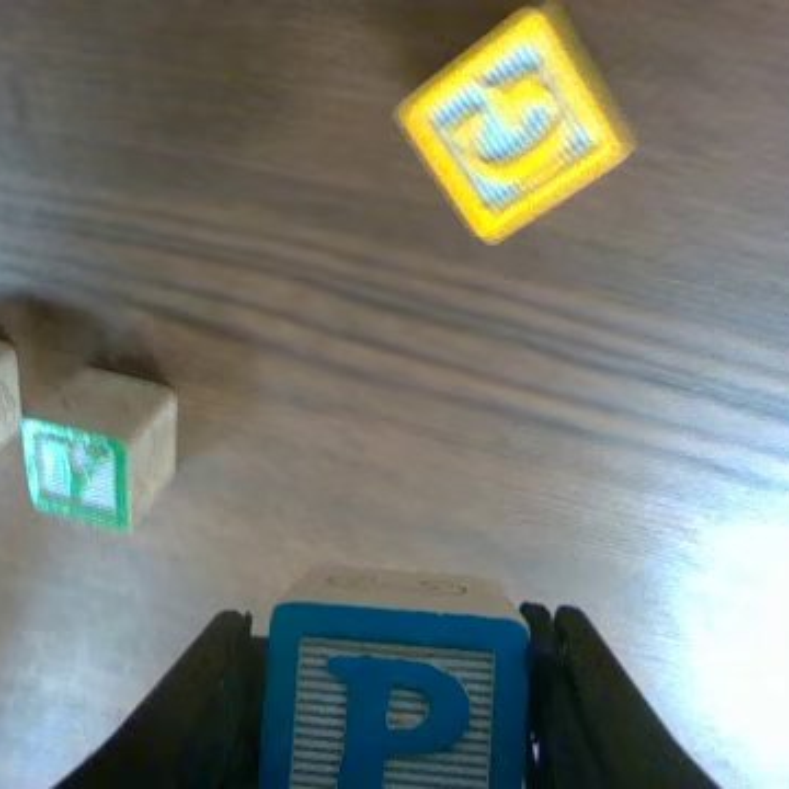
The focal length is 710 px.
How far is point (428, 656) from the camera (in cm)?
7.5
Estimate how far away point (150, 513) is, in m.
0.233
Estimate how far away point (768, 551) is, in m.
0.195
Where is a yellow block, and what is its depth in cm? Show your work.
Position in the image: (511, 123)
Opposite edges: (469, 51), (564, 198)
Size in pixels = √((564 − 469)² + (198 − 51)²) = 175 px
Physical size ≈ 3.2 cm
Depth = focal length × physical size / size in pixels = 710 × 3.2 / 175 = 13.0 cm
